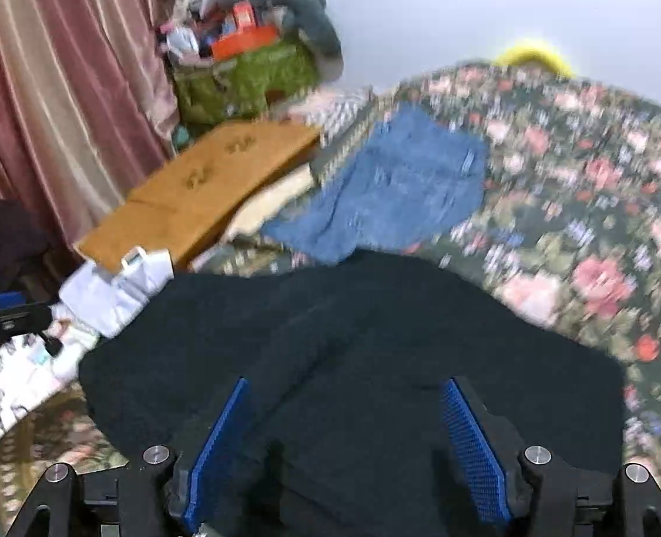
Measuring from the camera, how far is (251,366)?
0.704 feet

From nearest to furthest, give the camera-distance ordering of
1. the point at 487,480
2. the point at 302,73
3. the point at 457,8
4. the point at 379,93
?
the point at 487,480 < the point at 379,93 < the point at 457,8 < the point at 302,73

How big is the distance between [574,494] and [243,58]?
1.542 m

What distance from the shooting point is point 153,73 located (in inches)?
57.25

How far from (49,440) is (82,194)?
1431 millimetres

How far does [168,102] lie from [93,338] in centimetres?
141.1

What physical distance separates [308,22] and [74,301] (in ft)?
4.556

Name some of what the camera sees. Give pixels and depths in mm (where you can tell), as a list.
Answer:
- green bag [243,76]: 1307 mm
- black pants [345,375]: 196 mm
- curtain [3,51]

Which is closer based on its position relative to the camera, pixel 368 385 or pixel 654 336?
pixel 368 385

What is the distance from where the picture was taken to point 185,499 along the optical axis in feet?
0.193

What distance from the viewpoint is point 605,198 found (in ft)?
0.982

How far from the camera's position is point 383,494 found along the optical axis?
0.461 ft

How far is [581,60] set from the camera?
933mm

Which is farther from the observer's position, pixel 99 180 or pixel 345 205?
pixel 99 180

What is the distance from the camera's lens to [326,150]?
59.8 centimetres

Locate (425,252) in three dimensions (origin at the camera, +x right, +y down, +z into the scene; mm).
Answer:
(83, -15, 312)

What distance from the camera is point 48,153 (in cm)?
110.1

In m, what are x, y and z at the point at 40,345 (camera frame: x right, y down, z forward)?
(-0.638, 0.153, 0.596)
